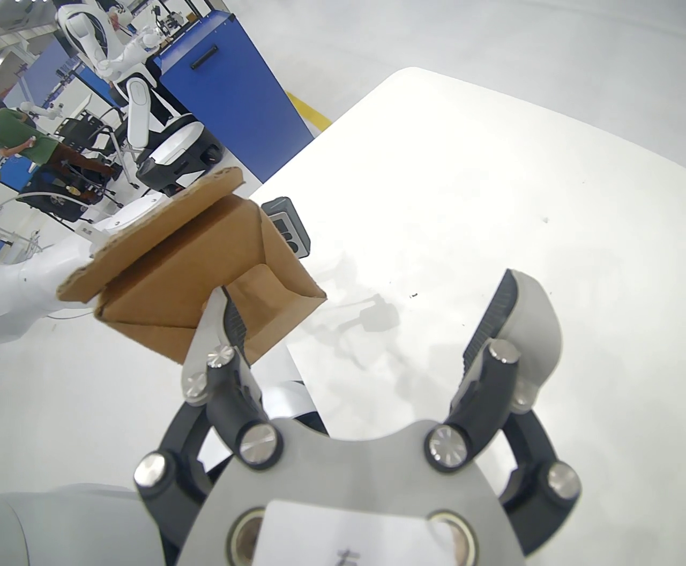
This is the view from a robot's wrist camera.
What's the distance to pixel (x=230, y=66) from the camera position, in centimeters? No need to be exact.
104 cm.
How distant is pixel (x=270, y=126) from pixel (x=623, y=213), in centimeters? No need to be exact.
142 cm.
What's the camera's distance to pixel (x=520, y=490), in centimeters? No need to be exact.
6 cm.
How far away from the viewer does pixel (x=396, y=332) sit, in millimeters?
365 mm.
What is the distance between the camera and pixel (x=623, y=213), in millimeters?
322 mm.
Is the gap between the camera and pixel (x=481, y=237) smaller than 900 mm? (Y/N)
Y.
